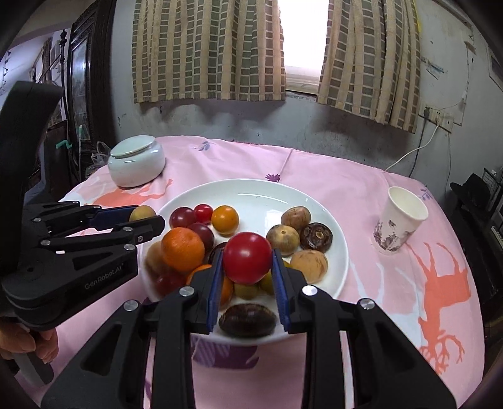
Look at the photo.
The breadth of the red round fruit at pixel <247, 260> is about 3 centimetres.
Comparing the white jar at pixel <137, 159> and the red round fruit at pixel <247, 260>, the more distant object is the white jar.
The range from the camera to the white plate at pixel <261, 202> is 31 centimetres.
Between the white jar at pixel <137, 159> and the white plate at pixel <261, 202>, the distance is 26 centimetres.
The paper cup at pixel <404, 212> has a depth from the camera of 18 centimetres.
